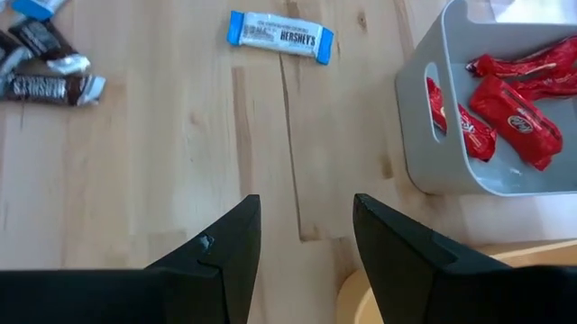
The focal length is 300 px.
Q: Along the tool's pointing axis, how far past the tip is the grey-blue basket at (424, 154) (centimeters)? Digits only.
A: 11.7
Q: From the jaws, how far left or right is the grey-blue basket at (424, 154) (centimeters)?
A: right: 9.5
